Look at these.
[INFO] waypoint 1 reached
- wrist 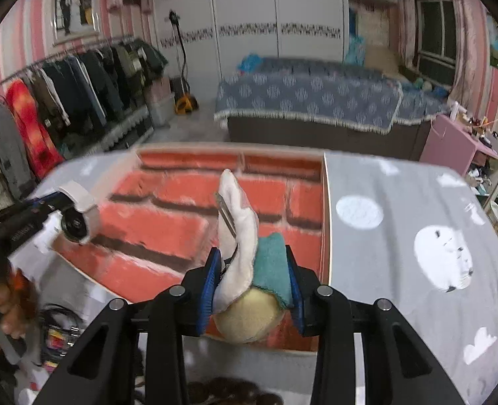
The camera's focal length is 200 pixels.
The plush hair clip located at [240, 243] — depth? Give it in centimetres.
11.1 cm.

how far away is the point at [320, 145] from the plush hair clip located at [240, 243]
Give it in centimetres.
144.9 cm.

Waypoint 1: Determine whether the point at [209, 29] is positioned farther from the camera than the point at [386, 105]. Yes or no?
Yes.

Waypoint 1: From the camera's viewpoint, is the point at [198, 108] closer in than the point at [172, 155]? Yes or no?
No.

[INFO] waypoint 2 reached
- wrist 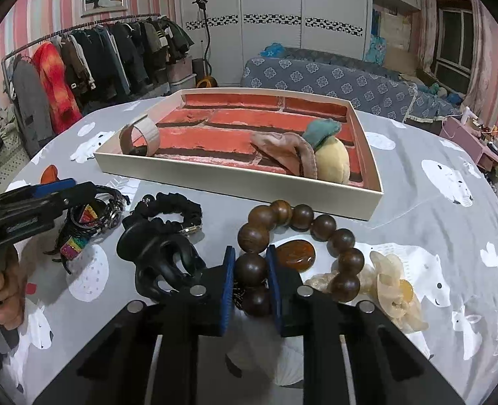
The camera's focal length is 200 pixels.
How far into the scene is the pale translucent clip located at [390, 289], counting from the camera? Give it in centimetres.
9.1 cm.

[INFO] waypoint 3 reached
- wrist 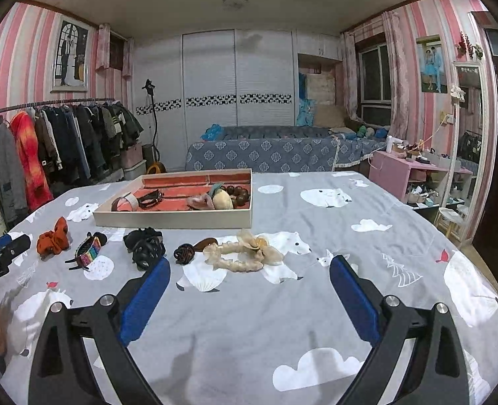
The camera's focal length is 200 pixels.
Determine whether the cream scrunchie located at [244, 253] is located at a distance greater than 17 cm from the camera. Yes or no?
Yes.

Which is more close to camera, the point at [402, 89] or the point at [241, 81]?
The point at [402, 89].

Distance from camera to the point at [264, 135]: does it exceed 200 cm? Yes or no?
Yes.

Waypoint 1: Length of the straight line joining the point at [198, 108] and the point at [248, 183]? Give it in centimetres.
303.0 cm.

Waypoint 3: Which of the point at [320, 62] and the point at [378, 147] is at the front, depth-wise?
The point at [378, 147].

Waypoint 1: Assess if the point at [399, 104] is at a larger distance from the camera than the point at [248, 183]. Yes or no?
Yes.

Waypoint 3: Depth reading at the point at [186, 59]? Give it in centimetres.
281.5 cm.

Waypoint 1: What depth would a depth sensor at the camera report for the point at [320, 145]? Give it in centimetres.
138.9 cm.

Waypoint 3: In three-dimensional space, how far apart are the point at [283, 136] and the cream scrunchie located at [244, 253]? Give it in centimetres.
292.7 cm.

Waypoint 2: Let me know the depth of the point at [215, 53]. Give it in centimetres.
270.0 cm.

